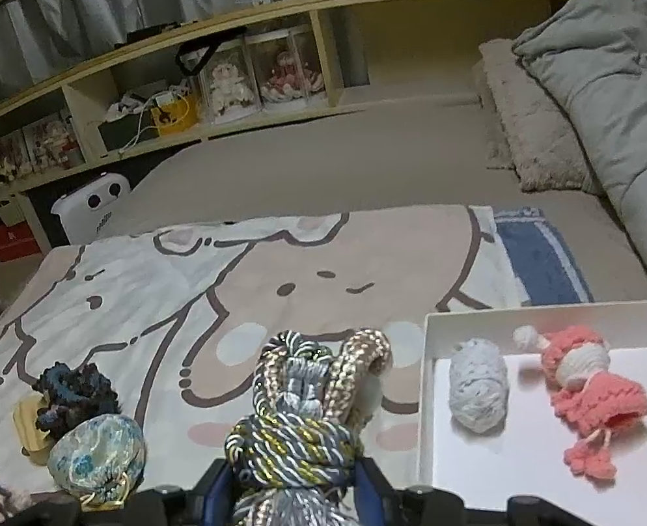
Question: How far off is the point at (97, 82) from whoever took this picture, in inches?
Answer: 50.3 inches

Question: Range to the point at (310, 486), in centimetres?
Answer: 11.5 centimetres

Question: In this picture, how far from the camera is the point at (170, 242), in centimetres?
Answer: 71.2 centimetres

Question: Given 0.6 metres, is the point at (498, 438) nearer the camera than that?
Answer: yes

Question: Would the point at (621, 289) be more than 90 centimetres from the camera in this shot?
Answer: no

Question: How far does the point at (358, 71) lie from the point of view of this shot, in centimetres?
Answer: 133.5 centimetres

